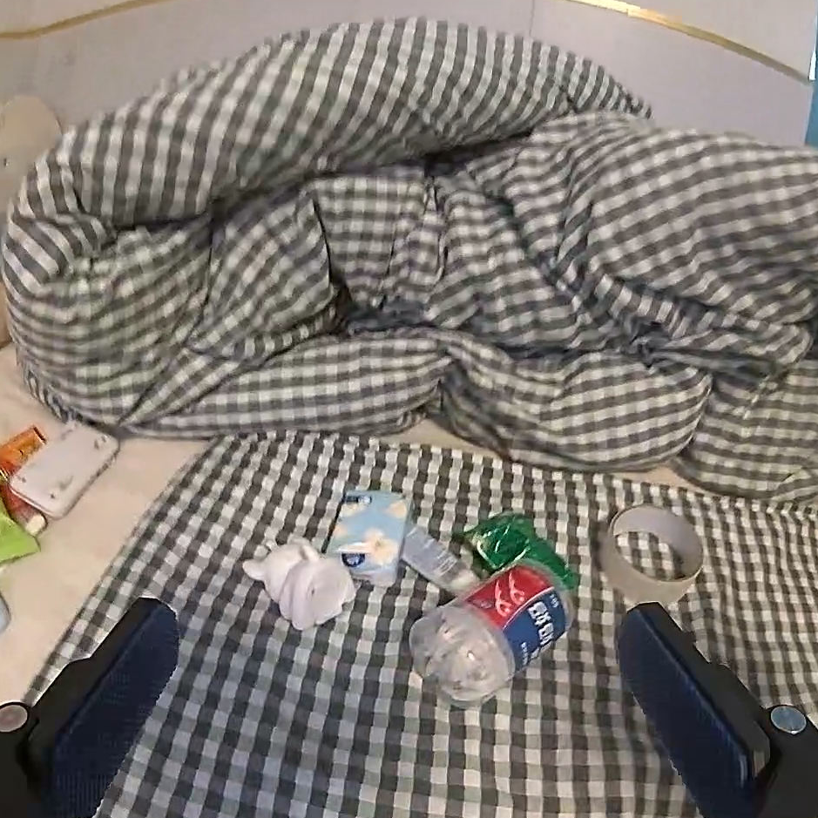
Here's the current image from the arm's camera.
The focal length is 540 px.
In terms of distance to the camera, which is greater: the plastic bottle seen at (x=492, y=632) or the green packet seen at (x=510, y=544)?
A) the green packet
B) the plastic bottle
A
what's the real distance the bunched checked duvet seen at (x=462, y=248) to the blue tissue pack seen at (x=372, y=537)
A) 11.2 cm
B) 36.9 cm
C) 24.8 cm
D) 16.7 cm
C
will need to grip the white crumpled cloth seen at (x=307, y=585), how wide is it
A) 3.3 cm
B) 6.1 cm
B
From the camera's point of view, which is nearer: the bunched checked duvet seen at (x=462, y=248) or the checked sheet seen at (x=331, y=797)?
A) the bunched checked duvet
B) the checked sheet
B
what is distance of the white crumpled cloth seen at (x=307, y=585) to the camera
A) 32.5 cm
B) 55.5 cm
A
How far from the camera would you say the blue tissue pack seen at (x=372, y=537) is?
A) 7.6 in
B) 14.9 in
B
